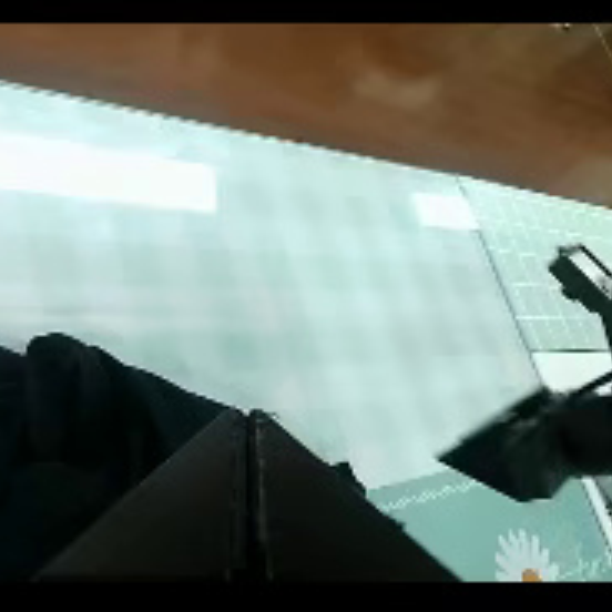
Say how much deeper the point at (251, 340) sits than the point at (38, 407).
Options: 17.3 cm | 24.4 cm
17.3 cm
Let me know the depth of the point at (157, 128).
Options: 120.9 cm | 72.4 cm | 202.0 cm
72.4 cm
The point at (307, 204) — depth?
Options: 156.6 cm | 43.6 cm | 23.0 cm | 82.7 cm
82.7 cm
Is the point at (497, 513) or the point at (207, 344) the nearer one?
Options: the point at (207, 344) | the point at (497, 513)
the point at (207, 344)
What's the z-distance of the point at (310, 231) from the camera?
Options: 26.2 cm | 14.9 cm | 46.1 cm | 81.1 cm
81.1 cm
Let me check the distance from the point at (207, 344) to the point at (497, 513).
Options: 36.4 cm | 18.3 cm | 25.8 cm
36.4 cm
